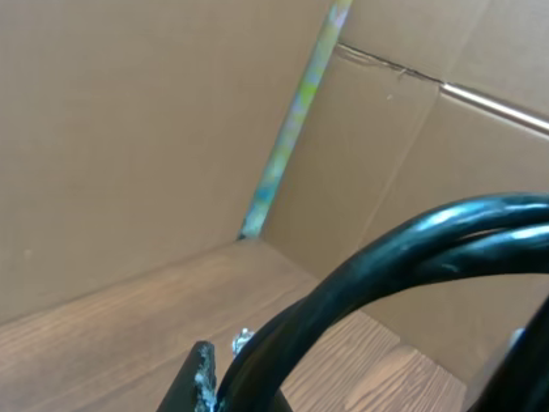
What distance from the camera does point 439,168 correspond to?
2.445ft

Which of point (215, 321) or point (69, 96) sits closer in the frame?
point (69, 96)

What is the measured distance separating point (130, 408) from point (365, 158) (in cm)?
57.6

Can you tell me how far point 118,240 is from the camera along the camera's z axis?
0.629 metres

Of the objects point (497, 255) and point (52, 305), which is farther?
point (52, 305)

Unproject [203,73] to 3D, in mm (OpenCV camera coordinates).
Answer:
(-101, -185, 593)

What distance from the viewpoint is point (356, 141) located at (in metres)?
0.821

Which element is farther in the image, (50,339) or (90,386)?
(50,339)

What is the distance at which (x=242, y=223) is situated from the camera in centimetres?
91.8

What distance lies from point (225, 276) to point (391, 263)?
29.40 inches

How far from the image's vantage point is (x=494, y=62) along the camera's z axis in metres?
0.681

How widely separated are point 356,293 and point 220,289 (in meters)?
0.712

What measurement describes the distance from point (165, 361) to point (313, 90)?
22.36 inches

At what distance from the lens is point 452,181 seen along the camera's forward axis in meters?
0.738

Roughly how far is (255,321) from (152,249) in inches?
8.44

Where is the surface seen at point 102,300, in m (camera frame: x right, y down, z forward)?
(-0.265, 0.145, 0.630)

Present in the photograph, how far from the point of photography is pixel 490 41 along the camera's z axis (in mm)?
680

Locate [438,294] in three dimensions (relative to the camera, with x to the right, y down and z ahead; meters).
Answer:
(0.289, 0.158, 0.780)

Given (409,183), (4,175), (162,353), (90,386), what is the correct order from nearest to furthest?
(4,175) → (90,386) → (162,353) → (409,183)

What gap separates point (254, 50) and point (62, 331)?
1.630 feet

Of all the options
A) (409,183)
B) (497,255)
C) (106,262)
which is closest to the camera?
(497,255)

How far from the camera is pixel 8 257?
0.488 m

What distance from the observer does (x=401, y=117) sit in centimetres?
76.7
